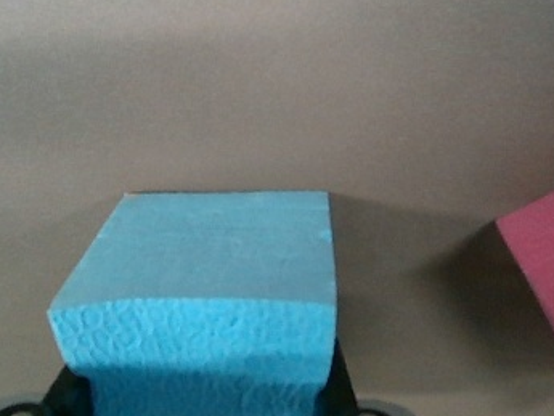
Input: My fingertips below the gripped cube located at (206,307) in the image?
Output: Yes.
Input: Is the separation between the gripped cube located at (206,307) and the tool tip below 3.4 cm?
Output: No.
